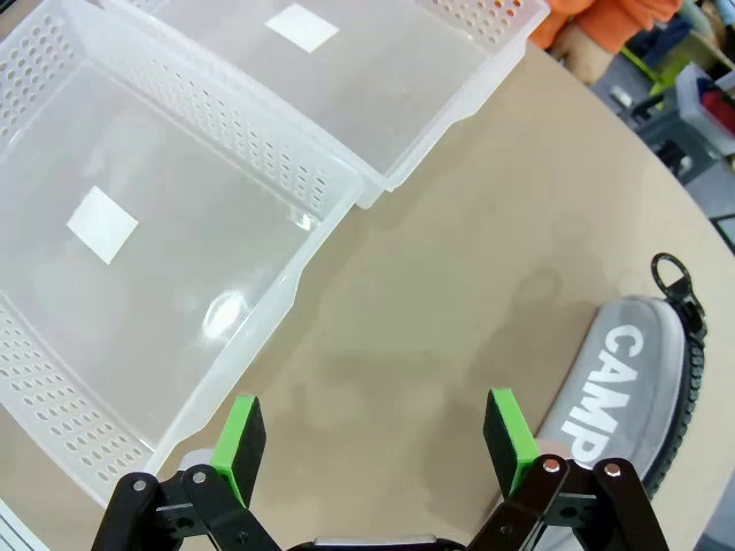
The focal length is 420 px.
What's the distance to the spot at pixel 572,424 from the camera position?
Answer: It's roughly 251 millimetres from the lens.
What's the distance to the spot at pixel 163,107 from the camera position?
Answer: It's roughly 260 millimetres from the lens.
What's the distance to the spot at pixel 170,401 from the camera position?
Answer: It's roughly 233 millimetres from the lens.
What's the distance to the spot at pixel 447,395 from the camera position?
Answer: It's roughly 265 millimetres from the lens.
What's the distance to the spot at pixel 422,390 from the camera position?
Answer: It's roughly 263 millimetres from the lens.
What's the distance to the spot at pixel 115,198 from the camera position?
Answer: It's roughly 246 millimetres from the lens.
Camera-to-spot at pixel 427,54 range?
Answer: Estimated at 300 millimetres.
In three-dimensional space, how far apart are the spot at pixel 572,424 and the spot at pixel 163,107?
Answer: About 365 millimetres.
